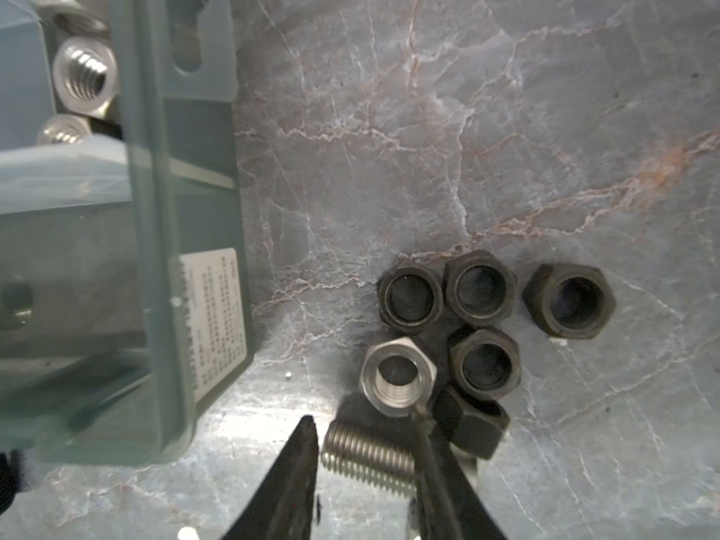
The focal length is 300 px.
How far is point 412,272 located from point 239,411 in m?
0.09

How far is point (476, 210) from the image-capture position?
0.10 metres

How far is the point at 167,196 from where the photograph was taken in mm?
68

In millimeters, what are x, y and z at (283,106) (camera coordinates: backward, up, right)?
(-107, 54, -27)

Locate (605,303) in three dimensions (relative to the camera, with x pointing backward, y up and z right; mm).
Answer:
(-89, -9, 72)

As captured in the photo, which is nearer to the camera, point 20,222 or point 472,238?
point 472,238

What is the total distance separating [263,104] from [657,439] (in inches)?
6.76

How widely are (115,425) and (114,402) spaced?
1.1 centimetres

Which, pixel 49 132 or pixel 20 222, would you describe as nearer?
pixel 49 132

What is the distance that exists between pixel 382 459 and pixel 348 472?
0.01 m

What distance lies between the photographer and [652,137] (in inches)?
3.64

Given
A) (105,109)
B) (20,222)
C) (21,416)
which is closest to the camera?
(21,416)

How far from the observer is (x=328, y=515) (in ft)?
0.40

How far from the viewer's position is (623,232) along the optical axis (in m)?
0.10

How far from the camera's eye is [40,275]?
0.414 ft

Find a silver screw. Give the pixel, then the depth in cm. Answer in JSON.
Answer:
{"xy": [370, 456], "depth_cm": 10.1}

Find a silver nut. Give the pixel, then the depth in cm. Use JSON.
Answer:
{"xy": [398, 374], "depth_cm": 10.9}

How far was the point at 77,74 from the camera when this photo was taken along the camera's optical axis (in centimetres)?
10.2

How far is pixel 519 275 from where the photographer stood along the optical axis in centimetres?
10.2
